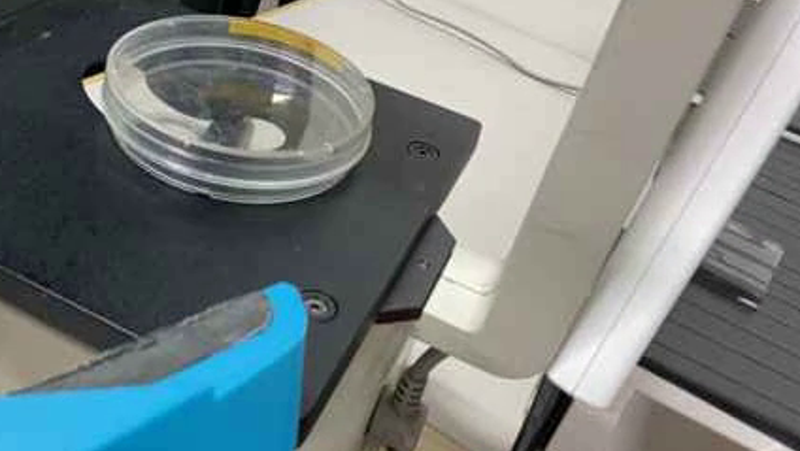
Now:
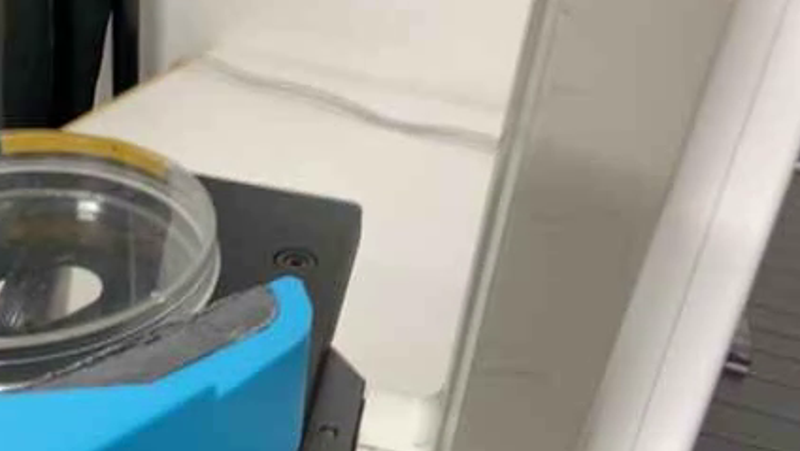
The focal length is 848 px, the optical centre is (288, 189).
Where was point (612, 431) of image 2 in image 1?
[614, 291]
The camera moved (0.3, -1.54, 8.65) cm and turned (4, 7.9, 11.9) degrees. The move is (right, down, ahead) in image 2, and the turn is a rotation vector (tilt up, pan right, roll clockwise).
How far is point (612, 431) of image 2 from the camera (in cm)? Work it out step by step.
In image 1: (614, 291)
Lens distortion: small
Without the rotation = (614, 291) rotated by (-4, -7.9, -11.9) degrees = (508, 290)
Shift in y = 290 - 431 = -141 px
Pixels from centre = 290 - 189 = 101 px
Depth = (focal length × move down - pixels from centre × move ahead) / shift = (848 × (-1.54) - 101 × 8.65) / (-141) = (-1305.92 - 873.65) / (-141) = -2179.57 / (-141) = 15.5 cm
